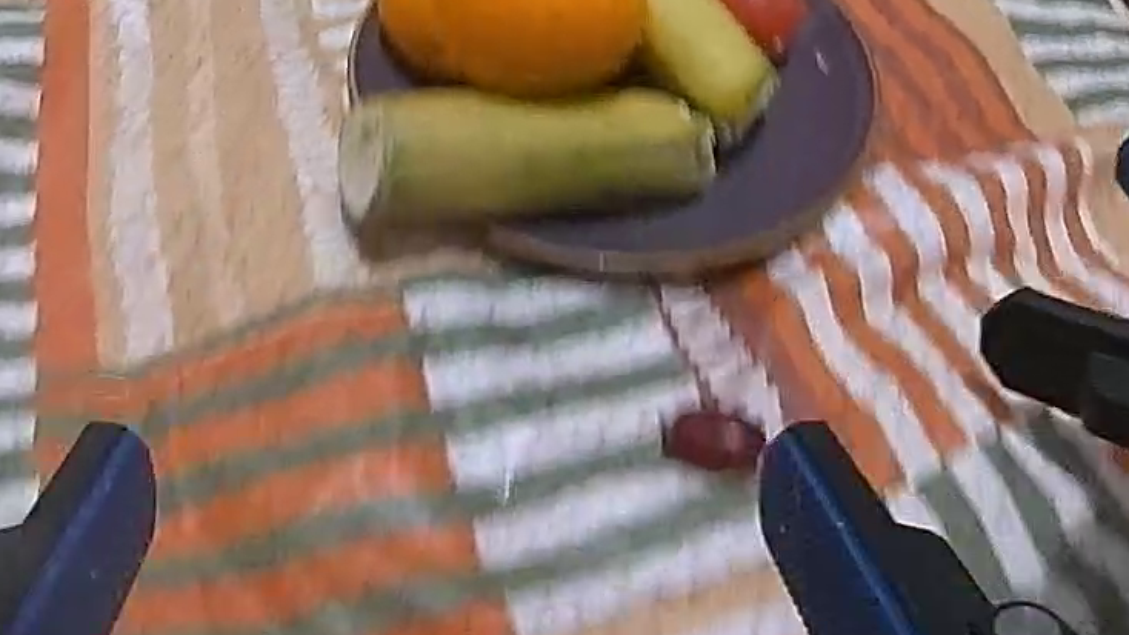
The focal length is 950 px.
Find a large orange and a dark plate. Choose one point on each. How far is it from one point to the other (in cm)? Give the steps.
Large orange: at (539, 9), depth ≈ 26.0 cm
Dark plate: at (795, 162), depth ≈ 31.3 cm
Difference in the image plane ≈ 10.2 cm
Depth difference = 31.3 - 26.0 = 5.3 cm
Straight-line distance = √(difference in the image plane² + depth difference²) = √(10.2² + 5.3²) = 11.5 cm
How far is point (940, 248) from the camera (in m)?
0.286
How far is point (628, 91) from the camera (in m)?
0.297
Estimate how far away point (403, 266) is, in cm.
28.9
